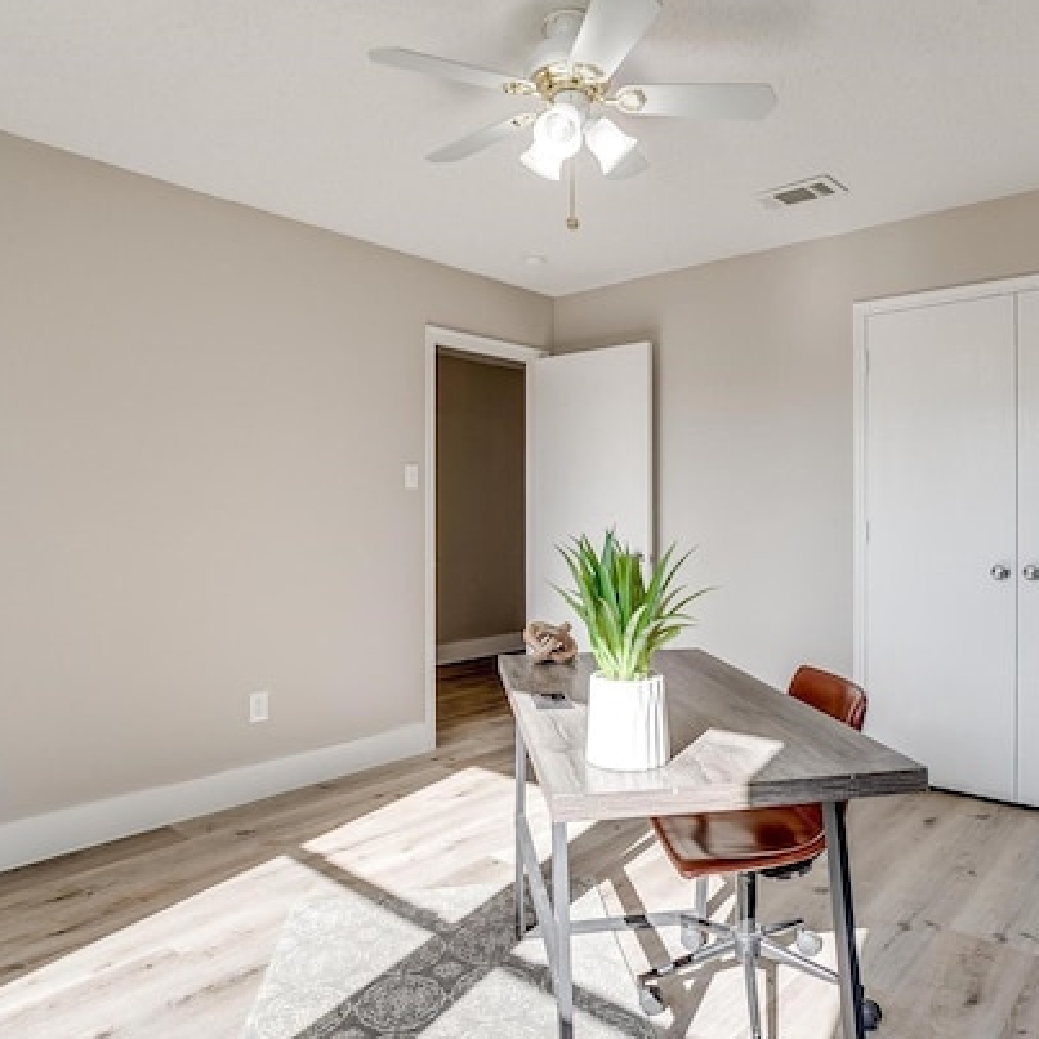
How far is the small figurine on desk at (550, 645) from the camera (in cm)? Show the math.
Edge pixels: (523, 642), (577, 642)
Actual size ≈ 15.7 cm
Size in pixels = 577 - 523 = 54 px
Focal length ≈ 790 px
Depth = focal length · actual size / size in pixels = 790 · 15.7 / 54 = 229.7 cm
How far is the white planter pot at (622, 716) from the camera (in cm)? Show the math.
Edge pixels: (627, 679), (627, 772)
Actual size ≈ 16.8 cm
Size in pixels = 772 - 679 = 93 px
Depth = focal length · actual size / size in pixels = 790 · 16.8 / 93 = 142.7 cm
